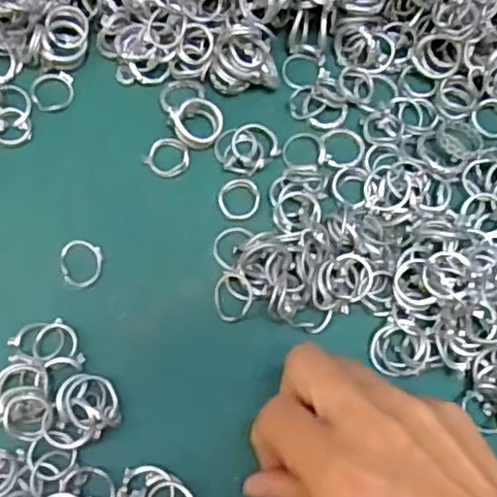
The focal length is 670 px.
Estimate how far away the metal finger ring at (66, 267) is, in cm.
30.7
